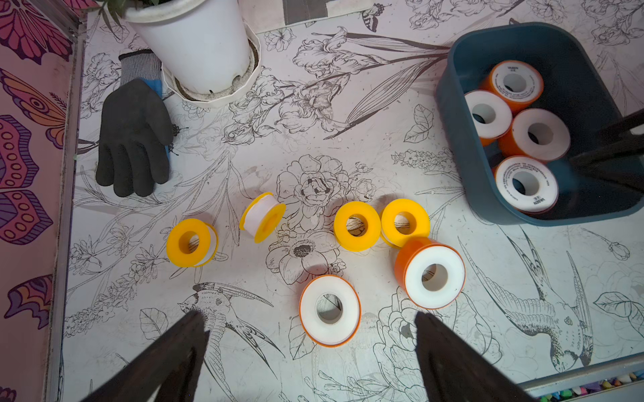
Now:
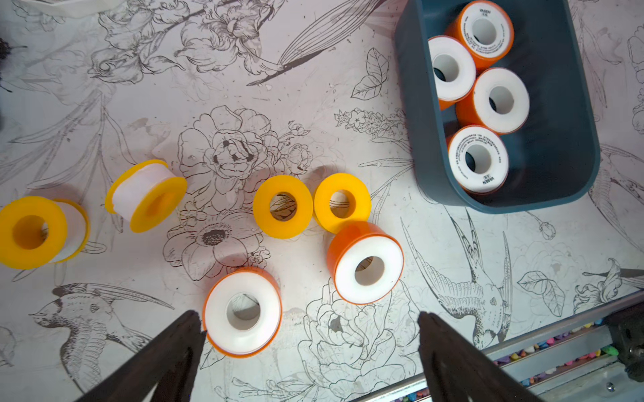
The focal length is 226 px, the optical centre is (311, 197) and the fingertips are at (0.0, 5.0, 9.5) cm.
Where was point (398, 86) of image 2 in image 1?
[443, 130]
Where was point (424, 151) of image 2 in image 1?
[473, 178]
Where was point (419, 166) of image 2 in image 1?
[470, 192]
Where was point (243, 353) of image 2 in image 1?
[330, 343]
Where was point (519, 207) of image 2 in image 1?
[575, 220]
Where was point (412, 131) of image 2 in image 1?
[460, 163]
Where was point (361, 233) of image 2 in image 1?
[424, 244]
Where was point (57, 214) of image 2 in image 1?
[205, 231]
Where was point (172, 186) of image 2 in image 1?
[279, 210]
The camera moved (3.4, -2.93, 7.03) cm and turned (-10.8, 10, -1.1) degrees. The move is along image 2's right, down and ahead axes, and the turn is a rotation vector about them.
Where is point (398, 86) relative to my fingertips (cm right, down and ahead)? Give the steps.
Same point in image 1: (443, 130)
Lens distortion: small
Without the rotation = (443, 130) rotated by (10.8, -10, 1.1) degrees = (403, 91)
Disparity in x = 403 - 398 = 5 px, too small to triangulate
Depth ≈ 27.1 cm
Right of the camera ≈ 10.5 cm
Down from the camera ≈ -12.5 cm
From the fingertips = (right, down, depth) - fingertips = (10.5, -12.5, 27.1) - (0.0, 5.0, 9.5) = (10.5, -17.5, 17.6) cm
Is that point where the fingertips would close? no
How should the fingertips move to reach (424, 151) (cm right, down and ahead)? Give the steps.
Same point in image 1: (473, 178)
Lens distortion: small, but non-square pixels can throw off triangulation
Depth ≈ 23.3 cm
Right of the camera ≈ 11.7 cm
Down from the camera ≈ -4.4 cm
From the fingertips = (right, down, depth) - fingertips = (11.7, -4.4, 23.3) - (0.0, 5.0, 9.5) = (11.7, -9.4, 13.8) cm
Is that point where the fingertips would close? no
